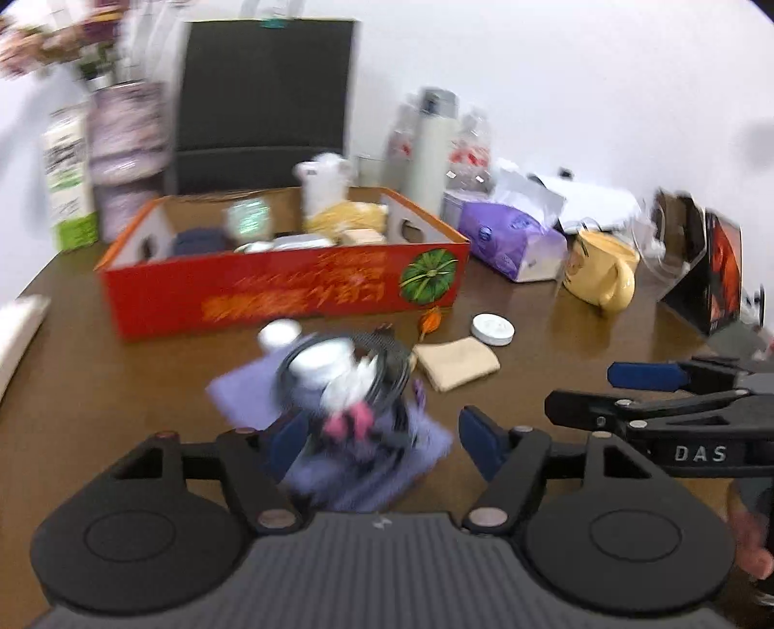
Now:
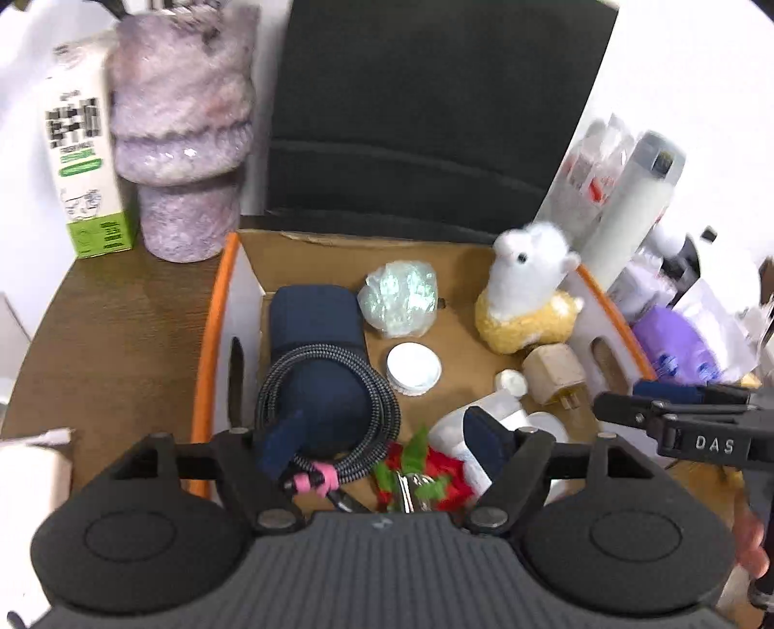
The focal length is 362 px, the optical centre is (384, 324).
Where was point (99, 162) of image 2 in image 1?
[81, 179]
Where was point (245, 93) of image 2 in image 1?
[161, 130]
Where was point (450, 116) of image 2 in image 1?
[270, 118]
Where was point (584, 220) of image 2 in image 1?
[404, 172]
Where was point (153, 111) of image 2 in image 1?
[112, 140]
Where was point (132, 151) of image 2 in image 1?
[101, 165]
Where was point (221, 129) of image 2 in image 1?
[149, 150]
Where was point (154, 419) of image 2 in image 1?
[100, 292]
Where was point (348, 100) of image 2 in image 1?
[212, 122]
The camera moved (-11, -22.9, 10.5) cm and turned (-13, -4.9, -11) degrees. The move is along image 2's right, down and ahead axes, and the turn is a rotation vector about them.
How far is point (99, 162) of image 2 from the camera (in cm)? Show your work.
Match in image 1: (81, 179)
Lens distortion: too large to triangulate
Estimated depth: about 22.5 cm
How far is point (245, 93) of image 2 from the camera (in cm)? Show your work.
Match in image 1: (161, 130)
Lens distortion: too large to triangulate
Estimated depth: about 22.8 cm
